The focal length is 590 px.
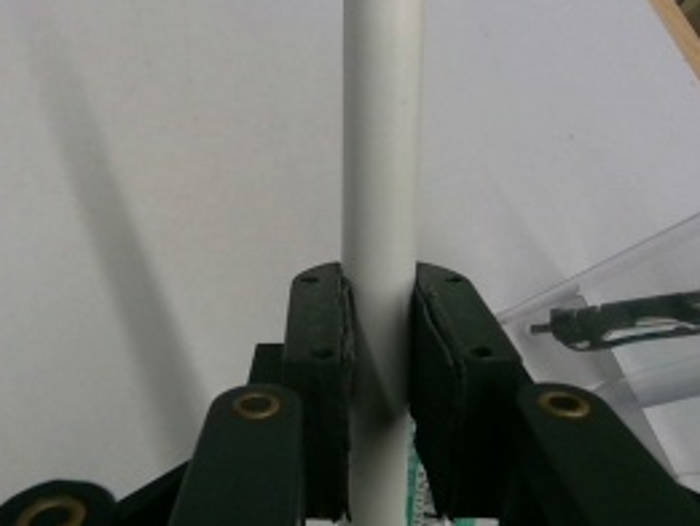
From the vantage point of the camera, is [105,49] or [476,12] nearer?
[105,49]

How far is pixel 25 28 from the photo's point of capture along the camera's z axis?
7.28 inches

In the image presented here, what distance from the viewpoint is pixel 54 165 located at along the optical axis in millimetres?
171

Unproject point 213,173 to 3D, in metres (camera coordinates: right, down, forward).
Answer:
(-0.046, -0.030, 0.195)

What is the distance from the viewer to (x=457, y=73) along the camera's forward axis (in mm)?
277

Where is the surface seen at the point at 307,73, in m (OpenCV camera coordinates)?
(-0.017, -0.075, 0.233)

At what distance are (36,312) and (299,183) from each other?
96 millimetres

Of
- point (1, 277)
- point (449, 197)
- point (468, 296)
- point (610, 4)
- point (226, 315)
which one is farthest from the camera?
point (610, 4)

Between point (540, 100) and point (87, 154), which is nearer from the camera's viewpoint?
point (87, 154)

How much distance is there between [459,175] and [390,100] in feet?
0.571

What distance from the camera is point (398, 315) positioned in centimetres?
8.9

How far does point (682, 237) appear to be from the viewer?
0.516 ft

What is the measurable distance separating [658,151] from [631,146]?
0.070 ft

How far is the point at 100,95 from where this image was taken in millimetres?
188

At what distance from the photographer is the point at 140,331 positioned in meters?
0.163

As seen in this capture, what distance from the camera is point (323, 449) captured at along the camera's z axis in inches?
2.76

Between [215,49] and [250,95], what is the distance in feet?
0.073

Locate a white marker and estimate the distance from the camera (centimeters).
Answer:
(382, 154), 8.1 centimeters
